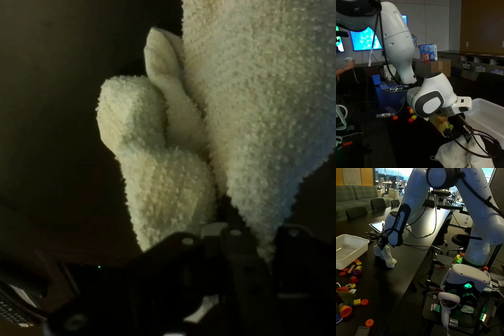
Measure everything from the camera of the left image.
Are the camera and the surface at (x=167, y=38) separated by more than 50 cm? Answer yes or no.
no
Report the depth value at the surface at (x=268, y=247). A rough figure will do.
roughly 13 cm
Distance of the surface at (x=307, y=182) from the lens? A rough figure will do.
roughly 28 cm
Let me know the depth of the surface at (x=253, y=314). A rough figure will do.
roughly 8 cm
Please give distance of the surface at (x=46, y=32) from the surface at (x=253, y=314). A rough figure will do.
roughly 23 cm
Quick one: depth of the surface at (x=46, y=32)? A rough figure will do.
roughly 24 cm
